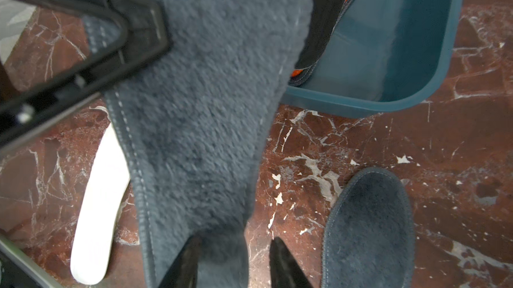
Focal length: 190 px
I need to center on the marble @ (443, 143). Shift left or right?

Right

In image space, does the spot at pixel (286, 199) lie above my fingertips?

Yes

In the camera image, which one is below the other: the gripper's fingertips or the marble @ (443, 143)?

The gripper's fingertips

